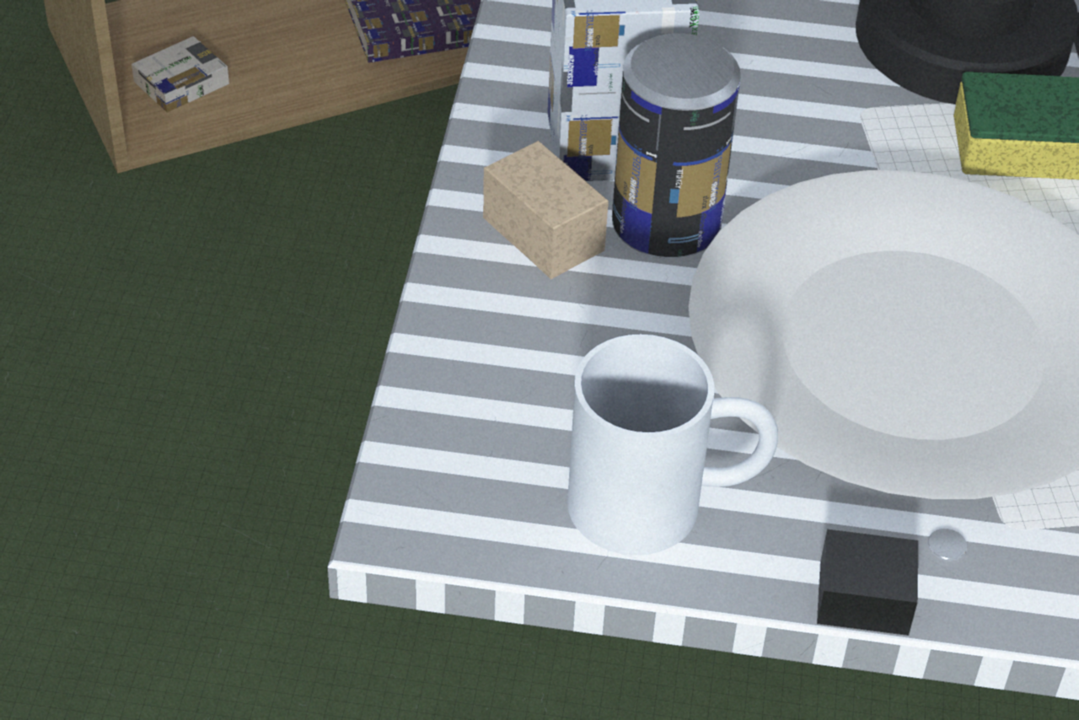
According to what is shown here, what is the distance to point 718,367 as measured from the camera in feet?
3.79

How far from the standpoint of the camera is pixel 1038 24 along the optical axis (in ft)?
4.42

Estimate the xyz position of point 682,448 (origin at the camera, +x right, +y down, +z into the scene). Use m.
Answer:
(0.071, 0.044, 1.034)

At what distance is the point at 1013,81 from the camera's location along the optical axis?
51.43 inches

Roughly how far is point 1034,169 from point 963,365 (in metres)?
0.18

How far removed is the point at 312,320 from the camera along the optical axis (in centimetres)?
214.6

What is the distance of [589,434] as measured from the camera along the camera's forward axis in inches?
40.84

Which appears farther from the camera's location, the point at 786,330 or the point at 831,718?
the point at 831,718

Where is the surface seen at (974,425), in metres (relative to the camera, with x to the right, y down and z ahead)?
(0.239, 0.036, 1.150)

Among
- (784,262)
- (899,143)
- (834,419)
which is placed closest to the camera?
(834,419)

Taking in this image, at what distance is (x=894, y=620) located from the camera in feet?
3.44

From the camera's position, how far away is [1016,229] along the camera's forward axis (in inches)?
49.00

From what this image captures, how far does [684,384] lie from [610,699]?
0.82 m

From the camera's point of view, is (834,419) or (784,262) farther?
(784,262)

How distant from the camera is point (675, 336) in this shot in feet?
3.92

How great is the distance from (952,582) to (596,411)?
8.01 inches
